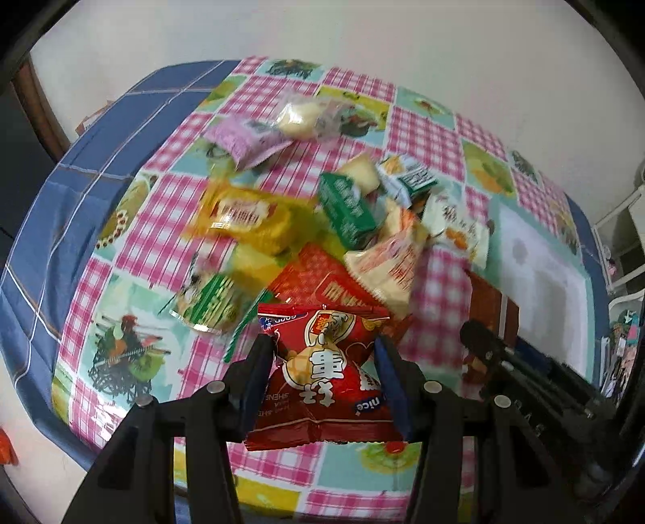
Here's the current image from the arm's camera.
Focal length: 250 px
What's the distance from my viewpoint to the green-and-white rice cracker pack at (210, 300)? Maybe 17.5 centimetres.
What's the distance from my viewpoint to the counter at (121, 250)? Maybe 19.7 centimetres.
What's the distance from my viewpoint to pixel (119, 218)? Maybe 20.8 centimetres.
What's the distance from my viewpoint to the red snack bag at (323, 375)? Maybe 9.4 centimetres.
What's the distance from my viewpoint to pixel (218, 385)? Maybe 7.4 centimetres.
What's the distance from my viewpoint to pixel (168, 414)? Maybe 6.2 centimetres.
